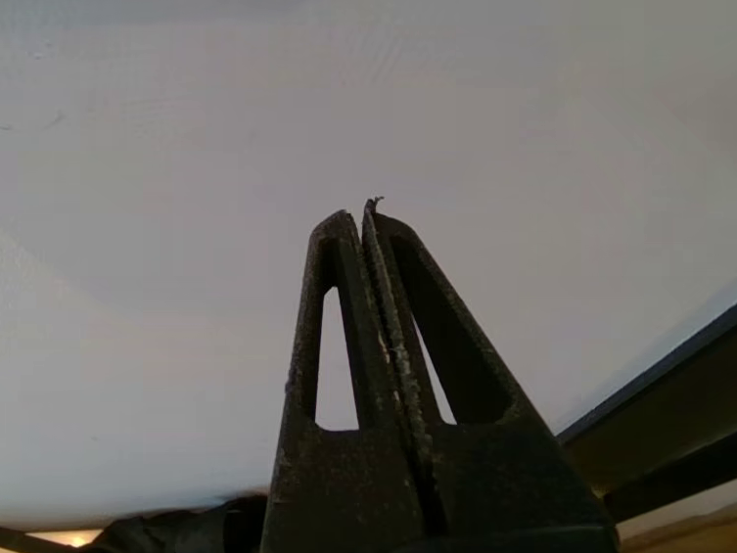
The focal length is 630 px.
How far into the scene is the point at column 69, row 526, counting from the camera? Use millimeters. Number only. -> 641
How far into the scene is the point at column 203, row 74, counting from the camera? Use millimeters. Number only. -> 176
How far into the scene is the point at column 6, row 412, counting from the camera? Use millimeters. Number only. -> 363
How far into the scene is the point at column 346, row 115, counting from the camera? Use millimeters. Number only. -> 200
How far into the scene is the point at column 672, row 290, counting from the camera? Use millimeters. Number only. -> 334
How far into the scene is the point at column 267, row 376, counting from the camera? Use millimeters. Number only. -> 363
